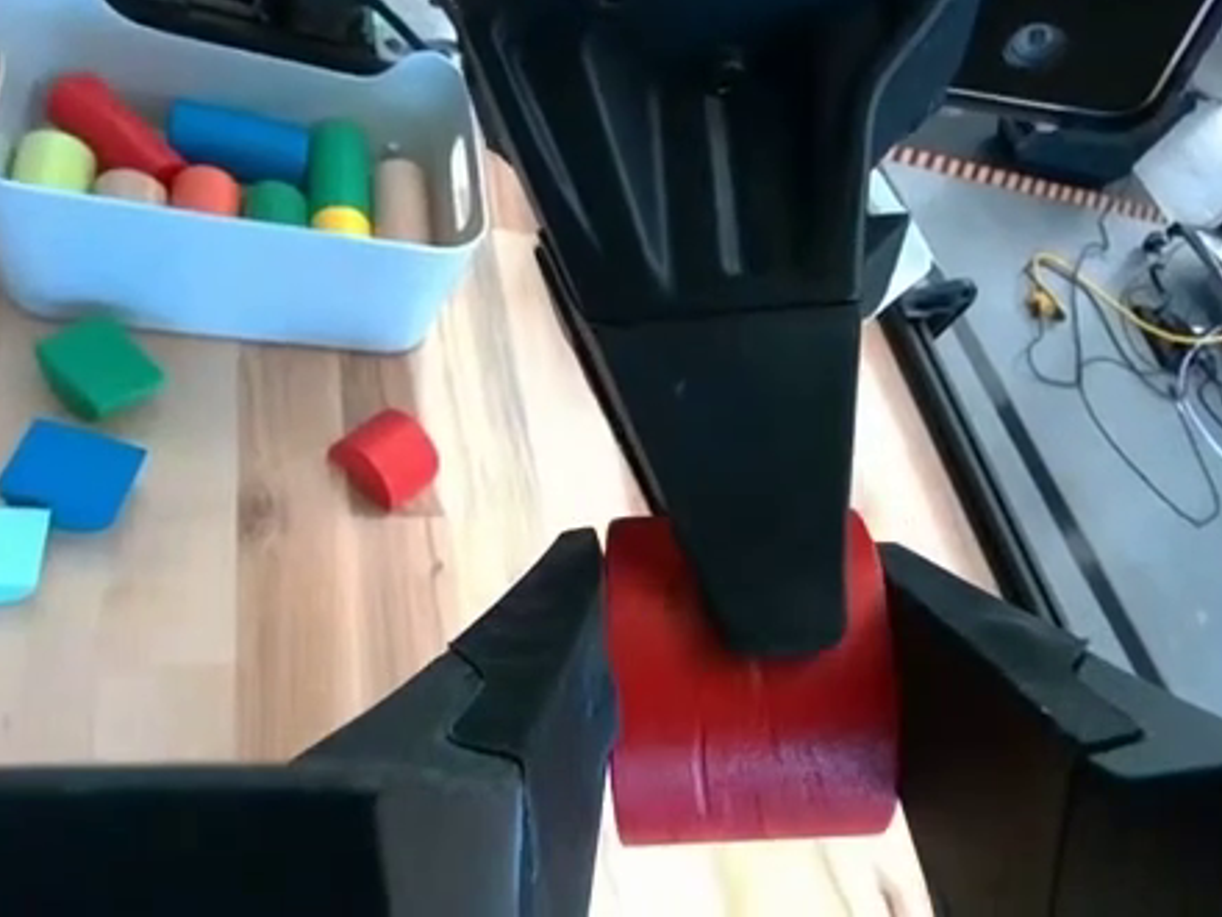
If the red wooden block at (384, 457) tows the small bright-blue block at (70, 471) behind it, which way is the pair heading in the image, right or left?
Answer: right
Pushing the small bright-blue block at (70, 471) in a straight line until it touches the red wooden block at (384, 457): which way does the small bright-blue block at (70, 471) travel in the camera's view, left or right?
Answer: right
